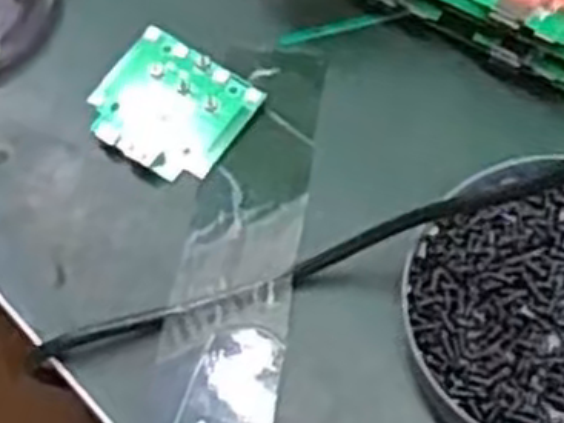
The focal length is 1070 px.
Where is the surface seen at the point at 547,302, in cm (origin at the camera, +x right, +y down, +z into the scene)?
(9.2, 3.1, 36.7)

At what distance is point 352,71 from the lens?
17.69 inches

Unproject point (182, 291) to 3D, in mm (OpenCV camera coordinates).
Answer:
(-36, 29, 399)

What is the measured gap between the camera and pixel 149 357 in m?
0.388

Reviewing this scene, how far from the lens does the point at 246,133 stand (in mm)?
433

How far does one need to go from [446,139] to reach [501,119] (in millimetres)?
24

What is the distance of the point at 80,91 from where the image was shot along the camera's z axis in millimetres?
454

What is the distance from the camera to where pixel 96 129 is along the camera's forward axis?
1.439 feet

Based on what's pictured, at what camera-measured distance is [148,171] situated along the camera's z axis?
432 millimetres

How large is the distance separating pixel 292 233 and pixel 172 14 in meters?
0.123

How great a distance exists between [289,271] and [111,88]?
0.116 metres

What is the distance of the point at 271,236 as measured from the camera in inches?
16.08

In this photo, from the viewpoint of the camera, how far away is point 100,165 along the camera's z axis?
438 mm

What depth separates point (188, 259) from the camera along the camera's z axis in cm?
40.8

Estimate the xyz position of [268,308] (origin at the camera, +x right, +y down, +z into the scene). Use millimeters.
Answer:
(-5, 35, 390)
